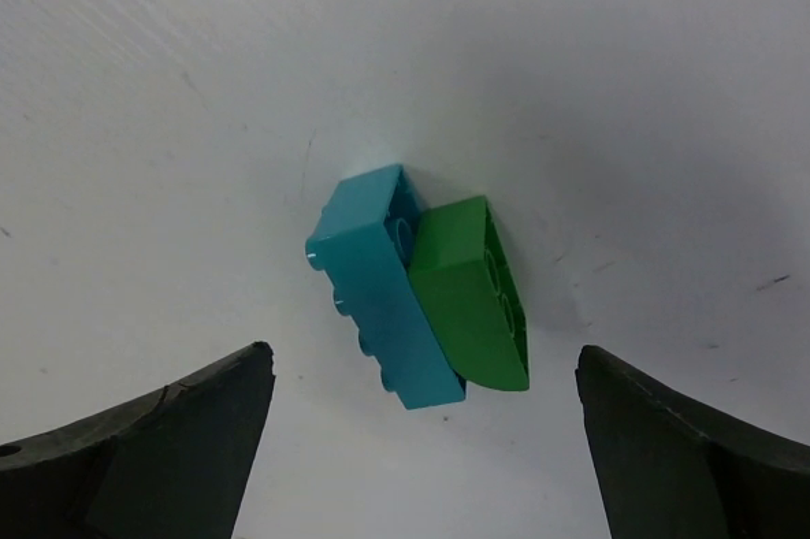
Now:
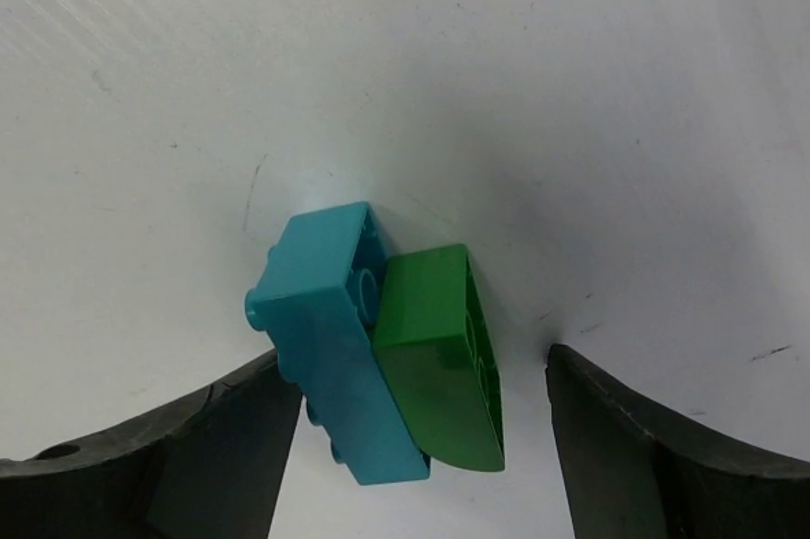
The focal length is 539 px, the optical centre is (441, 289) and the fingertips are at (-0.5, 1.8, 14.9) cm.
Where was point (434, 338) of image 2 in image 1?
[458, 264]
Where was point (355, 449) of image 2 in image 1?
[401, 375]
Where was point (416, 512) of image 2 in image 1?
[461, 452]
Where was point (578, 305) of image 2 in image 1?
[589, 246]
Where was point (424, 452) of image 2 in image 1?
[460, 375]
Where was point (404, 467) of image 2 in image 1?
[443, 390]
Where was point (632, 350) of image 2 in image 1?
[643, 287]
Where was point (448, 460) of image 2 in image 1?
[480, 381]
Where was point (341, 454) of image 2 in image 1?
[390, 382]
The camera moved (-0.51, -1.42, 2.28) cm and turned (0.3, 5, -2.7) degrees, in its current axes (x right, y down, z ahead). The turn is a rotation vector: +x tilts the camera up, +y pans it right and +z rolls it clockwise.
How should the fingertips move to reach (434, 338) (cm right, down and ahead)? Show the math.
Match in image 1: (458, 264)
Lens distortion: small
Corrected for the turn = (458, 264) rotated by (-0.3, -5, 2.7) degrees = (412, 267)
Disparity in y = 267 - 338 = -71 px
Pixels from centre = 267 - 289 = -22 px
Depth = (focal length * move down - pixels from centre * move ahead) / disparity = (539 * (-1.42) - (-22) * 2.28) / (-71) = (-765.38 - (-50.16)) / (-71) = -715.22 / (-71) = 10.1 cm
Right of the camera = (x - centre x) * depth / focal length = (434 - 441) * 10.1 / 539 = -0.1 cm
Down from the camera = (y - centre y) * depth / focal length = (338 - 289) * 10.1 / 539 = 0.9 cm
Offset = (right, down, depth) - fingertips = (-0.1, 0.9, 10.1) - (-0.5, 1.8, 14.9) = (0.4, -0.9, -4.8) cm
Would closing now pinch that exact spot? no
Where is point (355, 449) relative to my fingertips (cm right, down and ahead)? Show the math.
Match in image 1: (401, 375)
Lens distortion: small
Corrected for the turn = (401, 375) rotated by (-0.3, -5, 2.7) degrees = (349, 376)
Disparity in y = 376 - 449 = -73 px
Pixels from centre = 376 - 289 = 87 px
Depth = (focal length * move down - pixels from centre * move ahead) / disparity = (539 * (-1.42) - 87 * 2.28) / (-73) = (-765.38 - 198.36) / (-73) = -963.74 / (-73) = 13.2 cm
Right of the camera = (x - centre x) * depth / focal length = (355 - 441) * 13.2 / 539 = -2.1 cm
Down from the camera = (y - centre y) * depth / focal length = (449 - 289) * 13.2 / 539 = 3.9 cm
Offset = (right, down, depth) - fingertips = (-2.1, 3.9, 13.2) - (-0.5, 1.8, 14.9) = (-1.6, 2.1, -1.7) cm
Would closing now pinch that exact spot? maybe
